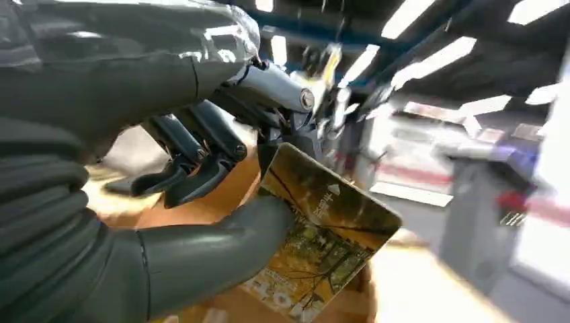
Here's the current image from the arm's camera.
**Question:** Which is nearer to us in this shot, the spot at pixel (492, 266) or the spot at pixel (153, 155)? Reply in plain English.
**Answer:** The spot at pixel (153, 155) is closer to the camera.

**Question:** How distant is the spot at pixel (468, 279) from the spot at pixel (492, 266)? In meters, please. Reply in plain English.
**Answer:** Around 0.13 m.

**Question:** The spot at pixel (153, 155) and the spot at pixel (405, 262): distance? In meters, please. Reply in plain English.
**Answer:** It comes to 0.85 m.

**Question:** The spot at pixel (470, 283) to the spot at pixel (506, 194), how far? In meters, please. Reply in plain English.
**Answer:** Approximately 0.42 m.

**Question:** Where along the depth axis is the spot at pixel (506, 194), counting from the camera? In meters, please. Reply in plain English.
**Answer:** It's 1.23 m away.

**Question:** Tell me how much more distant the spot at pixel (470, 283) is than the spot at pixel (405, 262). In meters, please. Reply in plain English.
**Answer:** 0.73 m.

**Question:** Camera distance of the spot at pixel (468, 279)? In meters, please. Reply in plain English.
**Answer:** The spot at pixel (468, 279) sits about 1.22 m away.

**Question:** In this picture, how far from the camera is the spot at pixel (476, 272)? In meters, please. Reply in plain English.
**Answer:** Estimated at 1.22 m.

